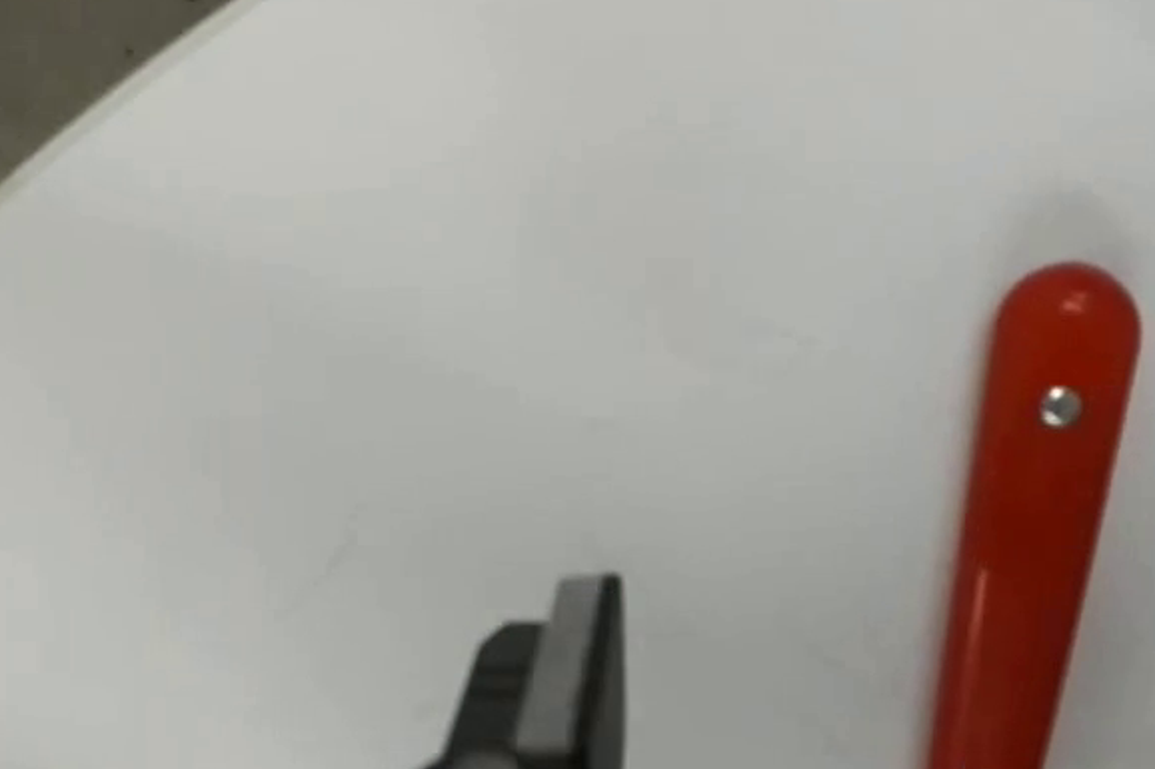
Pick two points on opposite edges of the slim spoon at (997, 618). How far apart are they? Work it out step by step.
Real size ≈ 1.6 cm
Endpoints: (948, 609), (1076, 633)
Apparent size = sqrt((1076 - 948)^2 + (633 - 609)^2) = 130 px
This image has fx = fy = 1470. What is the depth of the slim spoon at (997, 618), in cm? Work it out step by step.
Depth = focal length * real size / apparent size = 1470 * 1.6 / 130 = 18.1 cm
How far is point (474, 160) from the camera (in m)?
0.191
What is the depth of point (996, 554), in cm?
18.2
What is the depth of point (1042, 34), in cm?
17.9
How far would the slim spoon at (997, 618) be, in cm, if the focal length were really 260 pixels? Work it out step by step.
Depth = focal length * real size / apparent size = 260 * 1.6 / 130 = 3.2 cm
